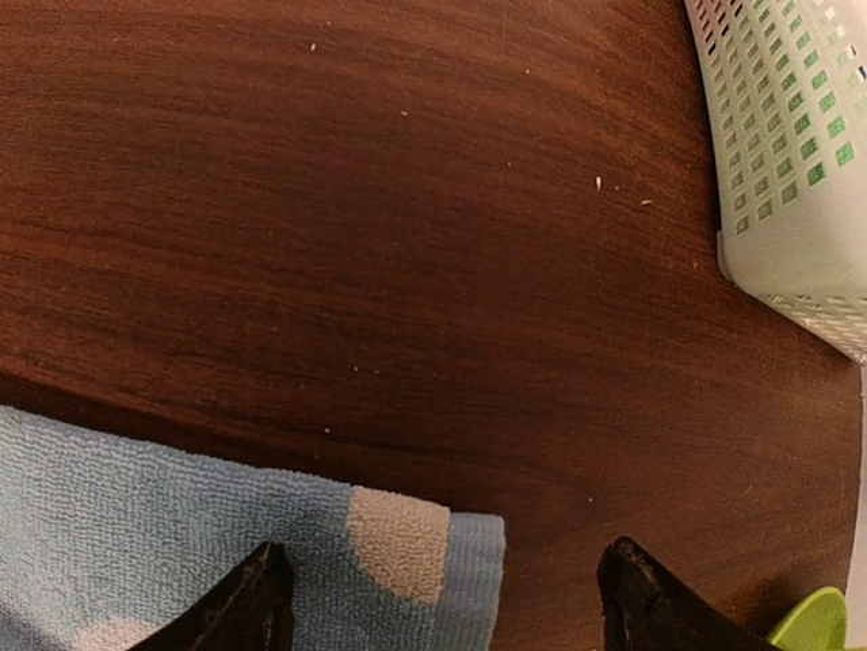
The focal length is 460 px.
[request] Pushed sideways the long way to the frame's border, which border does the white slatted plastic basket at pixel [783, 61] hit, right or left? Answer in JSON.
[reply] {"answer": "left"}
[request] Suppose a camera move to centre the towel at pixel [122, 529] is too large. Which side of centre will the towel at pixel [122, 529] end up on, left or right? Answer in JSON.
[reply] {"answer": "right"}
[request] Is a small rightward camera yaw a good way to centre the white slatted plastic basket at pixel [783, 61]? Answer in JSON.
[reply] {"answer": "yes"}
